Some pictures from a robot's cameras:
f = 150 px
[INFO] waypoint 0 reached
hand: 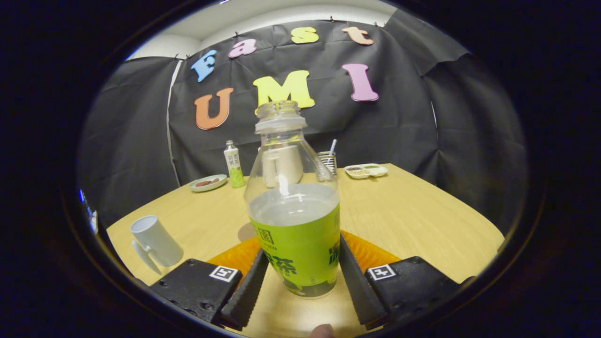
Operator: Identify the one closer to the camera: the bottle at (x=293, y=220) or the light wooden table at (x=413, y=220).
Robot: The bottle, by the look of it.
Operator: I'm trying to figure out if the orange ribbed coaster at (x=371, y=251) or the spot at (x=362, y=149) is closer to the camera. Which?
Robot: The orange ribbed coaster at (x=371, y=251), it seems.
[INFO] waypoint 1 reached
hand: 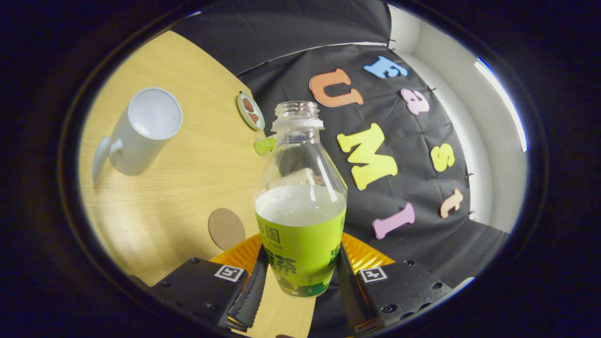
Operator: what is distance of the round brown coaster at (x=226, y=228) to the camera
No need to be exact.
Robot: Roughly 27 centimetres.
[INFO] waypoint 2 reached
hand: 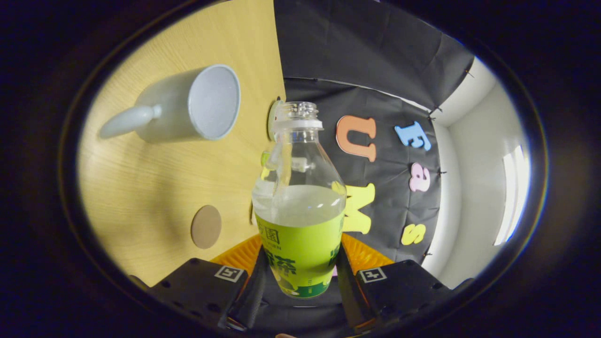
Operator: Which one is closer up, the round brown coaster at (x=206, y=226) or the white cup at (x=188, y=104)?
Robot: Pretty sure it's the white cup.
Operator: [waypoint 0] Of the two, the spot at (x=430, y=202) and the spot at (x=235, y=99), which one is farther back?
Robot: The spot at (x=235, y=99) is more distant.
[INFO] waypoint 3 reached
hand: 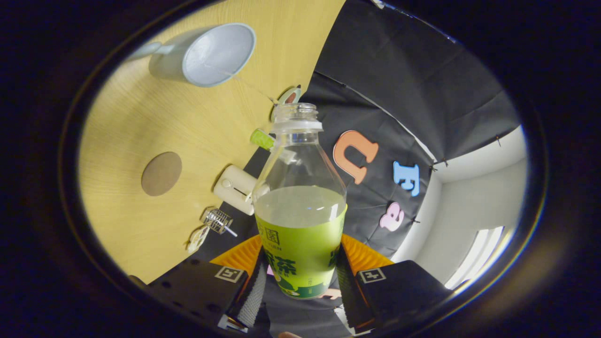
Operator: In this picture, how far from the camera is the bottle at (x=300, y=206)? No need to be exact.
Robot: Around 8 centimetres.
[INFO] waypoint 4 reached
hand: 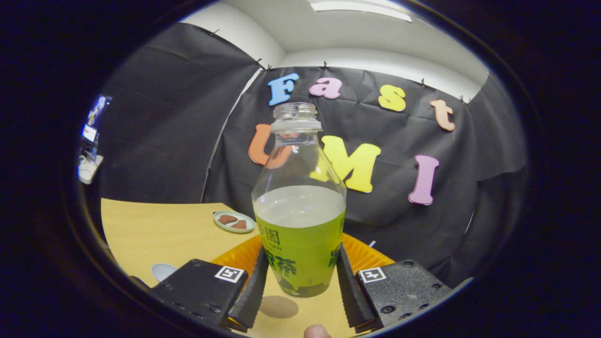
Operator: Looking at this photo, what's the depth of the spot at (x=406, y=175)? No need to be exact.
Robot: 63 centimetres, roughly.
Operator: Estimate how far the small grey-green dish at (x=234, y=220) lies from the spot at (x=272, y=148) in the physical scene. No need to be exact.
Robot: That's roughly 52 centimetres.
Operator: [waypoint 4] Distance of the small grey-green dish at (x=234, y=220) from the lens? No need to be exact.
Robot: Close to 65 centimetres.
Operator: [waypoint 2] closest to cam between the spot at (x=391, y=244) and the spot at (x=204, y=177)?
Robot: the spot at (x=204, y=177)
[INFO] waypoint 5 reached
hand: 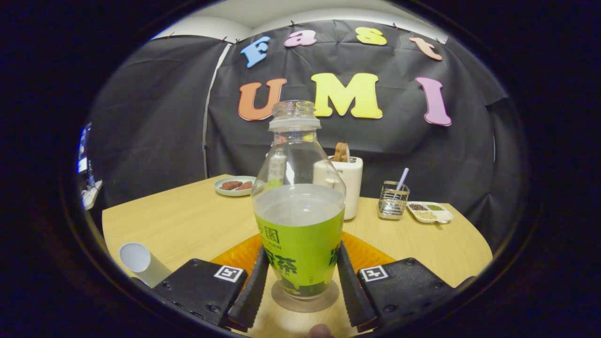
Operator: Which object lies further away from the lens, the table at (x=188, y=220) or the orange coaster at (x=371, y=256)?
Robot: The table, I'd say.
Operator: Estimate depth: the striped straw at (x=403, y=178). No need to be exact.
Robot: Its depth is about 42 centimetres.
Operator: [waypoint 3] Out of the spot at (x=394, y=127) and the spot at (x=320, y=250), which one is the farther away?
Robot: The spot at (x=394, y=127) is the farther one.
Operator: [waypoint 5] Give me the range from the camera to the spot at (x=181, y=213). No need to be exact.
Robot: That's 34 centimetres.
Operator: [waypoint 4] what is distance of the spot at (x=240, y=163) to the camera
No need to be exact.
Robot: The depth is 91 centimetres.
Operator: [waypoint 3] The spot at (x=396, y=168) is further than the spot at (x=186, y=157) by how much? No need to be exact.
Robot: Depth difference is 65 centimetres.
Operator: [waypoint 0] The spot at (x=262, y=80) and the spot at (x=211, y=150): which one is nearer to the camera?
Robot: Should be the spot at (x=262, y=80).
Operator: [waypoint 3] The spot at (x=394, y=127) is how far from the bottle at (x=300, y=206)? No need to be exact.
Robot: ~116 centimetres
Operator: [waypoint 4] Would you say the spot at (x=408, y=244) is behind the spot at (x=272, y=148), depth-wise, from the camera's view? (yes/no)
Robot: no
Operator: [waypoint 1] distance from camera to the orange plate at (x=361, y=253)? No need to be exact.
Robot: I'd say 9 centimetres.
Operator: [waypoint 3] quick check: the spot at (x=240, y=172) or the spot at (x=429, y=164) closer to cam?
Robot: The spot at (x=240, y=172) is nearer the lens.
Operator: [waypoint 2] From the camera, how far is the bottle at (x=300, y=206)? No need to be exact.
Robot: About 8 centimetres.
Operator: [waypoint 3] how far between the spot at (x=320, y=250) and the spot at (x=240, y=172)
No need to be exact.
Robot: approx 43 centimetres
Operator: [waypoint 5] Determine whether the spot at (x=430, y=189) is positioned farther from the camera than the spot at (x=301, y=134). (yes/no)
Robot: yes
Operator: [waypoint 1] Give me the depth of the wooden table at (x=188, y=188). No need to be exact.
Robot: Roughly 22 centimetres from the viewpoint.
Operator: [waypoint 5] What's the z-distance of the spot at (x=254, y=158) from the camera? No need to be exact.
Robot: That's 77 centimetres.
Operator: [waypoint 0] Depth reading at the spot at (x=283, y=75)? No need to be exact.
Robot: The spot at (x=283, y=75) sits about 67 centimetres away.
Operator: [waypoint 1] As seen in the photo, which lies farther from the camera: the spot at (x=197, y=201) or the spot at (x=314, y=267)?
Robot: The spot at (x=197, y=201) is more distant.
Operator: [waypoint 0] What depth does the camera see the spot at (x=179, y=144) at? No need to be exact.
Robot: Close to 81 centimetres.
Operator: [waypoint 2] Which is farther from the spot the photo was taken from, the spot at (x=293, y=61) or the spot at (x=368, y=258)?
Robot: The spot at (x=293, y=61) is further.
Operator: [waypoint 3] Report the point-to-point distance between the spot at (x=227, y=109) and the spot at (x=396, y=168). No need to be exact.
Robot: Best guess: 107 centimetres.
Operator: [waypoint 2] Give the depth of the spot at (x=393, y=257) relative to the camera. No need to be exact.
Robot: It's roughly 75 centimetres from the lens.
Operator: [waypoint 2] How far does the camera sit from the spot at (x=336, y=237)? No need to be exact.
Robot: The depth is 10 centimetres.
